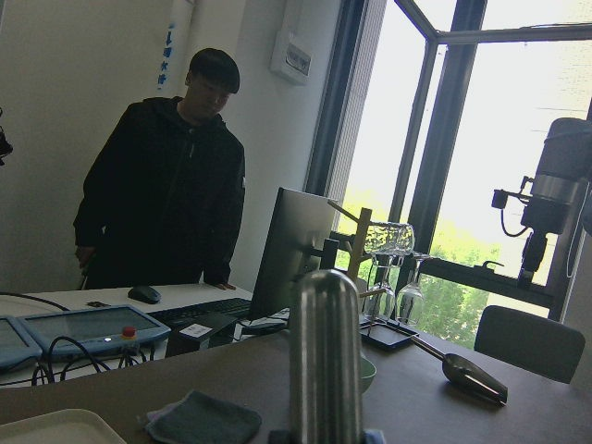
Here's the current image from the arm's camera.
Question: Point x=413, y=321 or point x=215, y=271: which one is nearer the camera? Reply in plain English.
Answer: That's point x=413, y=321.

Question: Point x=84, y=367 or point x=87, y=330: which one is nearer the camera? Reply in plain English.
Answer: That's point x=84, y=367.

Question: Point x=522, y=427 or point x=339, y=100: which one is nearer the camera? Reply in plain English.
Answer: That's point x=522, y=427.

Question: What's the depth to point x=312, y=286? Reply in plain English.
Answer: I'd say 14.3 cm.

